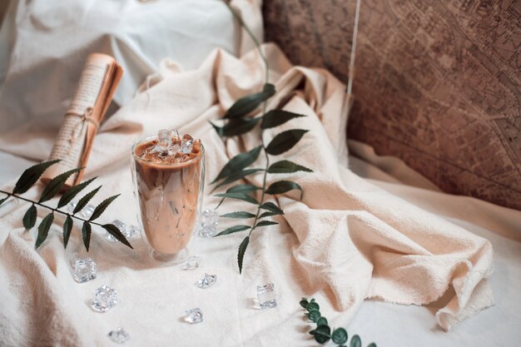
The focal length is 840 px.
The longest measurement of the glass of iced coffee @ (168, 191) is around 5.5 in.
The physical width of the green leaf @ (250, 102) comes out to 0.8 in.
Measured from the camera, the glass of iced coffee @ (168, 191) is 34.7 in away.
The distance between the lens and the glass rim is 34.2 in.
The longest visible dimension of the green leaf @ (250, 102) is 2.9 in.
